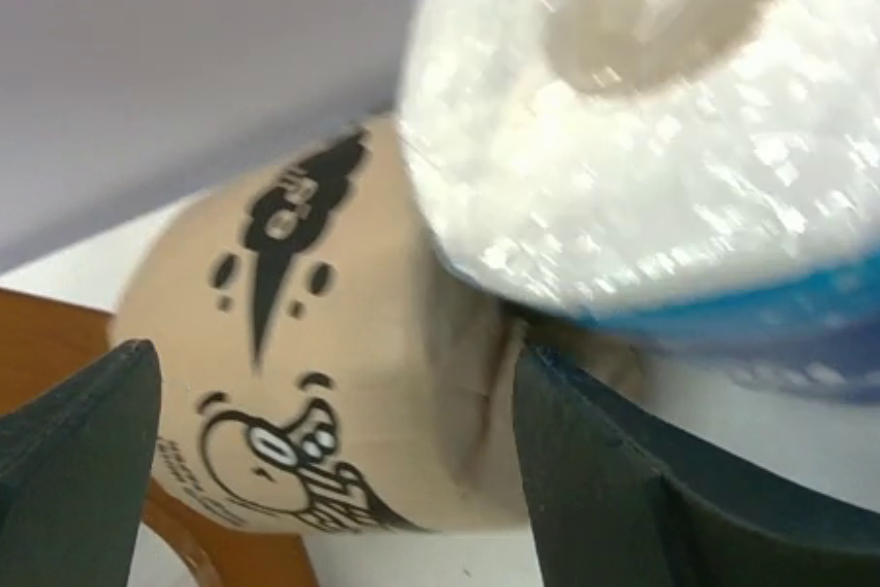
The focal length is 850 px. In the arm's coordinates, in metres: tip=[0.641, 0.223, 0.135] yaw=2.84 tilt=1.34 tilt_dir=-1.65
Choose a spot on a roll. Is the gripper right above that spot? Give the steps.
Roll: pixel (337, 356)
Going straight down, the gripper lands at: (413, 381)
Error right in the image ≈ -0.016 m
Error up in the image ≈ 0.007 m
Image right, in the arm's axes = (cos(yaw), sin(yaw)) = (cos(2.84), sin(2.84)) = (-0.955, 0.297)
Image up, in the arm's axes = (-sin(yaw), cos(yaw)) = (-0.297, -0.955)
Move = error right × image right + error up × image up = -0.016 × (-0.955, 0.297) + 0.007 × (-0.297, -0.955) = (0.013, -0.011) m
Target = tip + move = (0.641, 0.223) + (0.013, -0.011) = (0.654, 0.212) m
Distance to move = √(0.013² + (-0.011)²) = 0.017 m
Lined up (within 0.02 m)? 0.017 < 0.02, so yes
